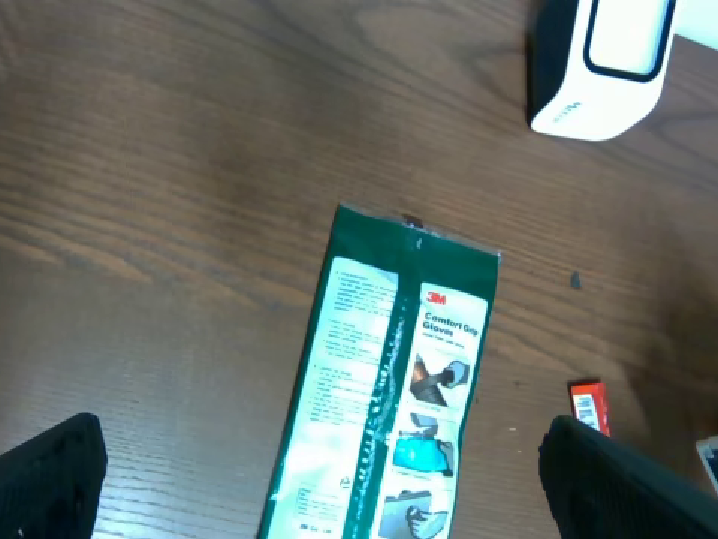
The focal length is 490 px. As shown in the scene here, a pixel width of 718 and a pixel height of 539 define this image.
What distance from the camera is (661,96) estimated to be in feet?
1.619

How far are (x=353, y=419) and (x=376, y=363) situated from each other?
43 mm

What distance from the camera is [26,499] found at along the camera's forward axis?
0.068 meters

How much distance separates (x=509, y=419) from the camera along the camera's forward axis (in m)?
0.393

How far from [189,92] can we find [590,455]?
0.356 m

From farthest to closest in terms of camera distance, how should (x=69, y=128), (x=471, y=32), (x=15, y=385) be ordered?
(x=471, y=32)
(x=69, y=128)
(x=15, y=385)

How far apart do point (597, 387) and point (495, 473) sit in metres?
0.116

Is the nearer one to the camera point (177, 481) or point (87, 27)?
point (177, 481)

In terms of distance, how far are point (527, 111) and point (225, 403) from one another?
0.353m

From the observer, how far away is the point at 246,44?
14.65 inches

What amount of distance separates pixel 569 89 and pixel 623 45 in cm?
5.3

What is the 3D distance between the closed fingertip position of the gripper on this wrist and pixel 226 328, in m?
0.256

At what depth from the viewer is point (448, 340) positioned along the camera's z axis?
0.370 meters

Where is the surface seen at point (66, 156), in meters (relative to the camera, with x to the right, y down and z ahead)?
(-0.203, -0.078, 0.320)

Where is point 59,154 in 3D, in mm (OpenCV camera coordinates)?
(-208, -79, 318)

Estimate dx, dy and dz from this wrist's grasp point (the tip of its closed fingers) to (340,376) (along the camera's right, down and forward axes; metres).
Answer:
(-0.005, 0.042, 0.250)

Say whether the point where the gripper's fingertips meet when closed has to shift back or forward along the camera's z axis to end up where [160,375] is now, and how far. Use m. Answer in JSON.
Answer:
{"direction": "forward", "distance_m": 0.224}

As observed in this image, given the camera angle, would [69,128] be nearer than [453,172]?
Yes

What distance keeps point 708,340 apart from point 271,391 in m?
0.399

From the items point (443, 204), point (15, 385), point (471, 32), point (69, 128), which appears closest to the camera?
point (15, 385)

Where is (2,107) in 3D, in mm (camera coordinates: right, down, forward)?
(-245, -111, 311)

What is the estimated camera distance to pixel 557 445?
0.308ft

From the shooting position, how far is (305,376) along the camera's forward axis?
0.341m

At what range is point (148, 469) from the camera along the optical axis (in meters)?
0.308

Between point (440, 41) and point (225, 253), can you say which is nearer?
point (225, 253)

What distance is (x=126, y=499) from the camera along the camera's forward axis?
30.2 centimetres

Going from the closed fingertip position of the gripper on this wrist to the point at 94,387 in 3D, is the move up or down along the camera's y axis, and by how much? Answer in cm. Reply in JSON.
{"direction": "down", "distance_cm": 4.4}
